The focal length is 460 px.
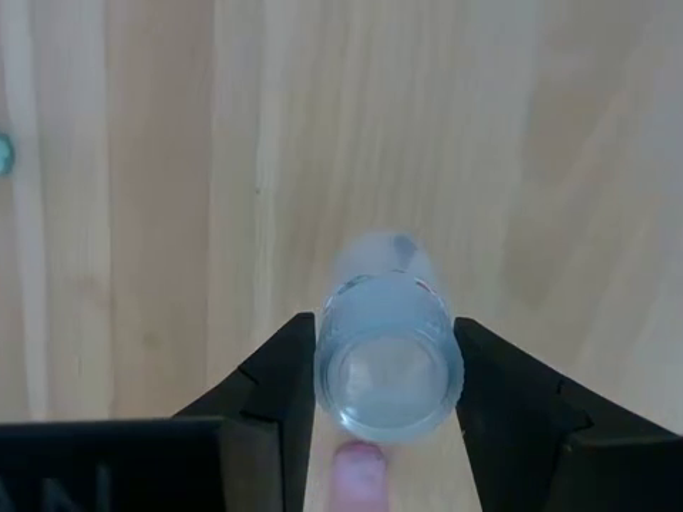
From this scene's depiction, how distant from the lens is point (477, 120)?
0.158 metres

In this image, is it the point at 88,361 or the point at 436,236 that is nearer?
the point at 436,236

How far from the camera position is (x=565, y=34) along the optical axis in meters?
0.150

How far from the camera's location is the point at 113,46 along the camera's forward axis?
0.202 metres

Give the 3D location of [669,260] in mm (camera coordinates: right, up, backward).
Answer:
(120, -2, -165)

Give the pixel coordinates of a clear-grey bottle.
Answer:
(390, 373)

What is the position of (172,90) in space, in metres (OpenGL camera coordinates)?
(-0.074, 0.073, -0.205)

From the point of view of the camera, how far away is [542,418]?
6.0cm

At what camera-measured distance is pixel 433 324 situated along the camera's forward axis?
0.316ft

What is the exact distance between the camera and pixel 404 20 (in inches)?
5.98

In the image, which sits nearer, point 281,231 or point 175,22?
point 281,231

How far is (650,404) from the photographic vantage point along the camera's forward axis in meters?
0.178

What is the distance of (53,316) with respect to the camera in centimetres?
23.2

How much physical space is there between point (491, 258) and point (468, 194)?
0.025 meters

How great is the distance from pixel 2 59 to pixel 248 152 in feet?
0.439

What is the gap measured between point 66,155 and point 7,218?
4.4cm

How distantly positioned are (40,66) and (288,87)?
0.127m

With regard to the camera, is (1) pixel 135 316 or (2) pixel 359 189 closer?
(2) pixel 359 189
